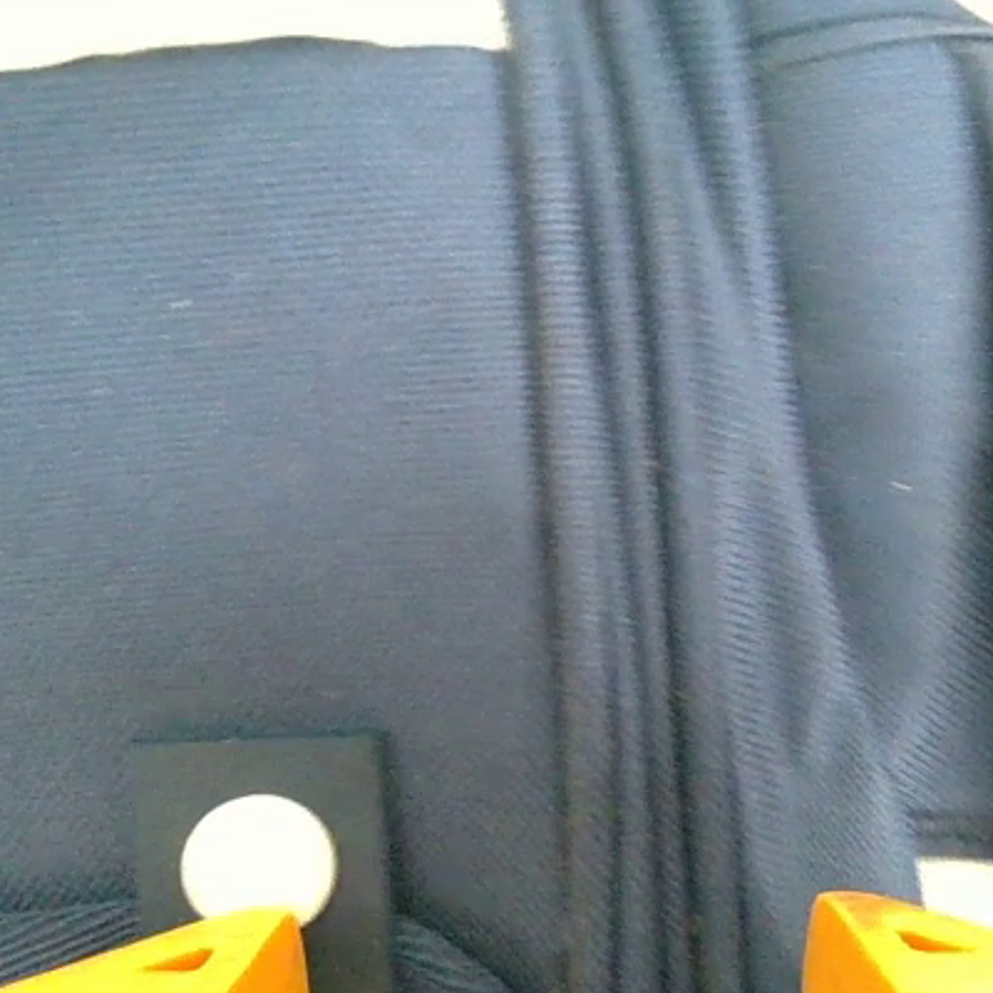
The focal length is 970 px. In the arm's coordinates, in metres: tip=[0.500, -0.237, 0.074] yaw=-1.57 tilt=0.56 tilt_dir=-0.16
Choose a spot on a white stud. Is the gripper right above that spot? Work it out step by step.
White stud: at (259, 862)
Going straight down, the gripper lands at: (546, 940)
Offset right in the picture ≈ -0.027 m
Offset up in the picture ≈ 0.009 m
Picture right, in the arm's axes = (cos(yaw), sin(yaw)) = (cos(-1.57), sin(-1.57)) = (0.001, -1.000)
Picture up, in the arm's axes = (-sin(yaw), cos(yaw)) = (1.000, 0.001)
Move = offset right * picture right + offset up * picture up = -0.027 * (0.001, -1.000) + 0.009 * (1.000, 0.001) = (0.009, 0.027) m
Goal = tip + move = (0.500, -0.237) + (0.009, 0.027) = (0.509, -0.210) m
Distance to move = sqrt(0.009^2 + 0.027^2) = 0.028 m
Lined up (within 0.02 m)? 0.028 >= 0.02, so no
